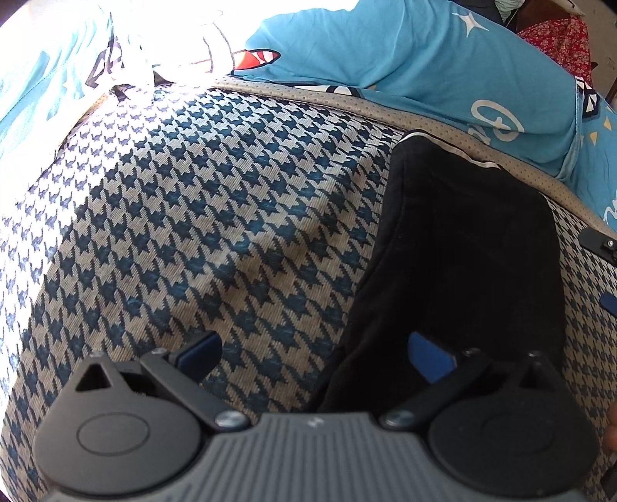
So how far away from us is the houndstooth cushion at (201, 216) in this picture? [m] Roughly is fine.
0.19m.
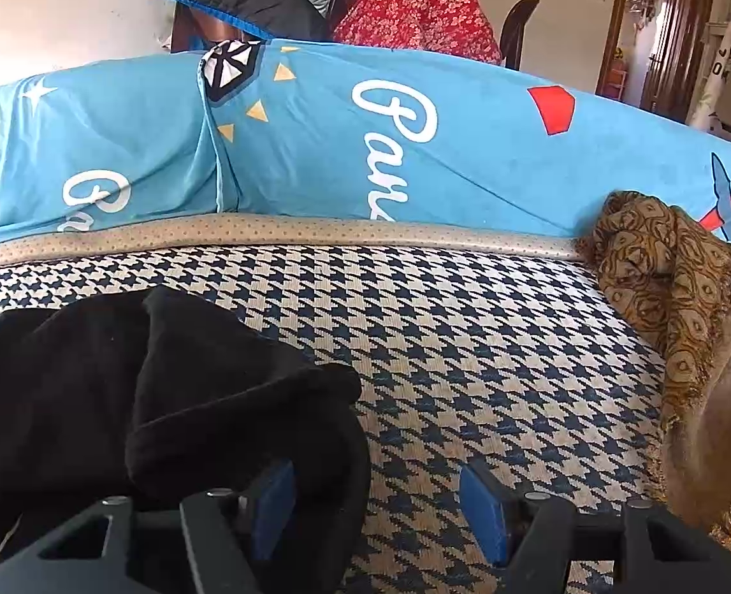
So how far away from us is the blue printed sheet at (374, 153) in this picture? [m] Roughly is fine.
0.43m.
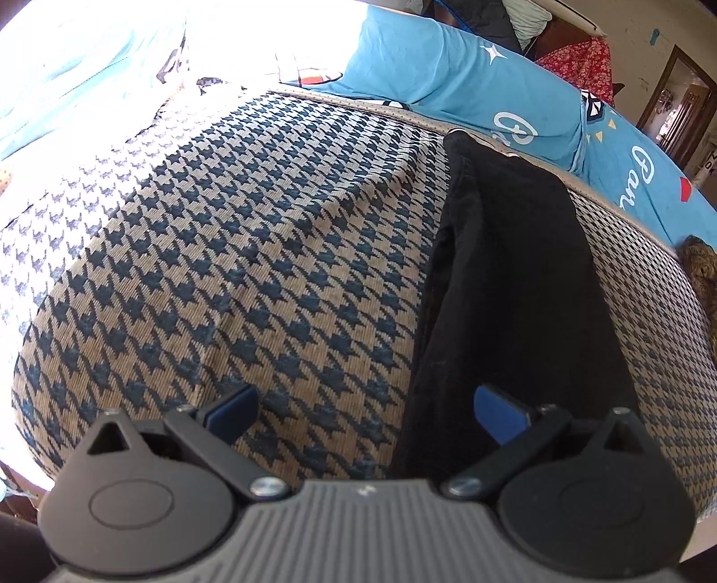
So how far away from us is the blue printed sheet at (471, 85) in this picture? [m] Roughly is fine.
0.41m.
